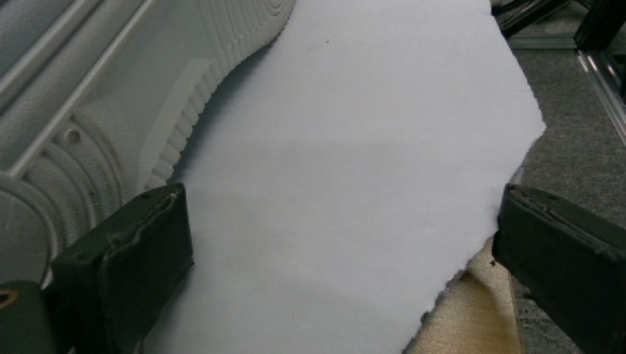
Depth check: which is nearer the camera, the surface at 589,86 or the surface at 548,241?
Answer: the surface at 548,241
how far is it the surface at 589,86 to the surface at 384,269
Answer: ~1.289 m
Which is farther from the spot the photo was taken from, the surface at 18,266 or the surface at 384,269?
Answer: the surface at 384,269
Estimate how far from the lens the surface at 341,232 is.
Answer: ~0.097 m
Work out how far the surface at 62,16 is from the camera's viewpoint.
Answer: ~0.065 m
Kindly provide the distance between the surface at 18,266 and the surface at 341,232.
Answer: ~0.075 m
